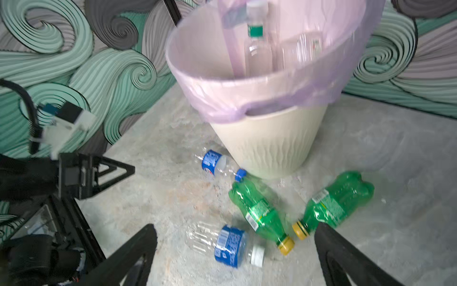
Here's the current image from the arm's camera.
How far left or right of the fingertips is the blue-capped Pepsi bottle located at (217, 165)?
Around 4.0 centimetres left.
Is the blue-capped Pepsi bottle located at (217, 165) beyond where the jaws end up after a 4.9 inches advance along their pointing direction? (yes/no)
Yes
